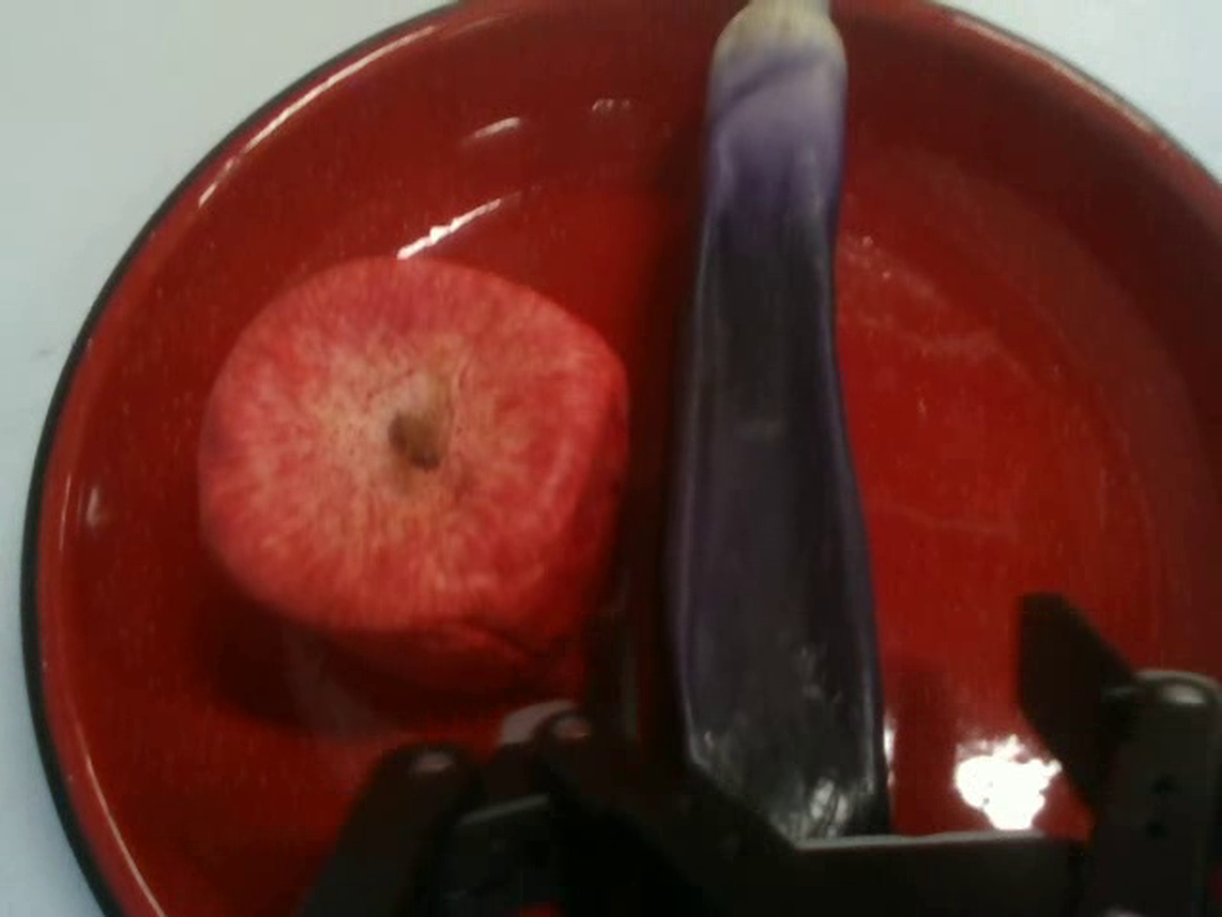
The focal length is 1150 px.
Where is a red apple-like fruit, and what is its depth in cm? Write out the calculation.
Position in the image: (413, 490)
Edges: (225, 363), (606, 553)
Size in pixels = sqrt((606 - 225)**2 + (553 - 363)**2) = 426 px
Real size ~ 7.1 cm
Depth = focal length * real size / size in pixels = 1150 * 7.1 / 426 = 19.2 cm
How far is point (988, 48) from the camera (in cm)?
26.0
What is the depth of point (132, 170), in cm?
28.0
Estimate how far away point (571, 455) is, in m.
0.184
